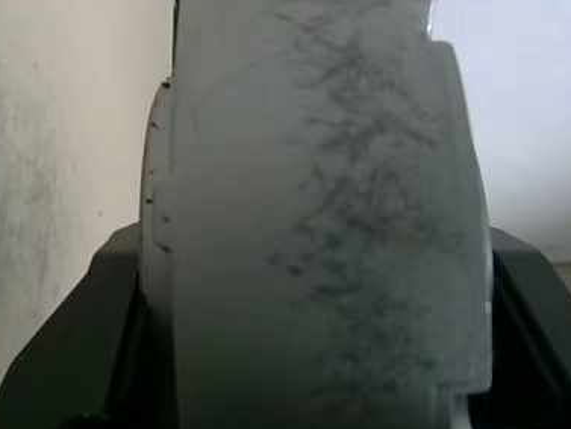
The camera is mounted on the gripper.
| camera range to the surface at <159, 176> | 64 mm |
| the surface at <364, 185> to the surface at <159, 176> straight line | 22 mm |
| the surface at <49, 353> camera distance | 63 mm |
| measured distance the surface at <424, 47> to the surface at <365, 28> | 7 mm |
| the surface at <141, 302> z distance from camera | 70 mm |
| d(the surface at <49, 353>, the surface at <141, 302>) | 12 mm |
